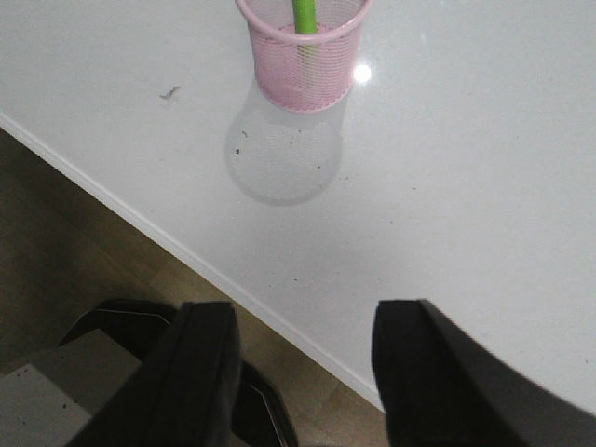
> How far is point x=216, y=263 from where the picture was taken? Answer in inches. Digits only.
13.4
> What's nearer the camera in this picture, point x=340, y=88 or point x=377, y=337?
point x=377, y=337
> Does point x=588, y=176 appear closer to the camera than point x=194, y=318 in this picture? Write 1 for yes and 0 for no.
0
> At what distance from the camera does point x=556, y=292 appear? Answer in inches. Digits only.
13.0
> Find the real distance, not the image one, between point x=588, y=176 and point x=216, y=263. Answer in inches. Digits only.
11.4
> Is point x=264, y=364 less than 62 in out from the lens? Write 1 for yes and 0 for no.
1
> How far is point x=264, y=364 located from point x=340, y=88? Answer in inches. Digits only.
34.2
> Quick check: how far is point x=556, y=292 from point x=194, y=318? Answer in inches. Digits only.
12.2
